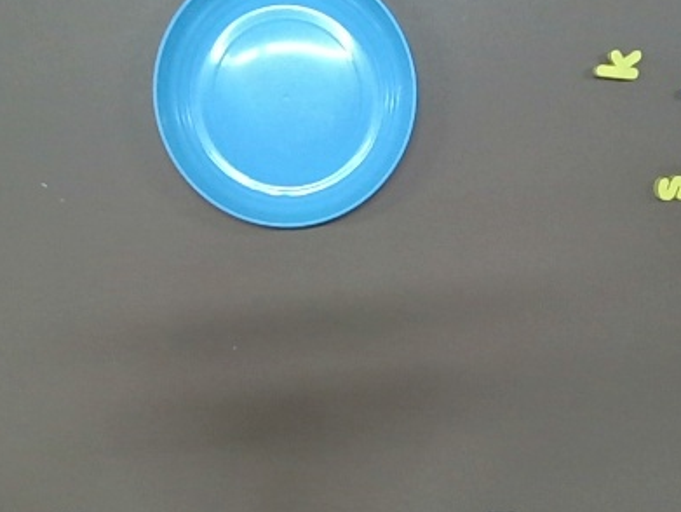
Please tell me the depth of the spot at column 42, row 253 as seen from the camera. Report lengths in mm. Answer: 541 millimeters.
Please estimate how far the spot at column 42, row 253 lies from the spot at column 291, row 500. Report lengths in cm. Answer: 29.7 centimeters.
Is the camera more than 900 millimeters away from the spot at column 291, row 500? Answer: No.
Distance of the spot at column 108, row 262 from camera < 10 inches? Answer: No.
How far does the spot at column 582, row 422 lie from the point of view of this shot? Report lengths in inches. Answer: 23.0 inches.
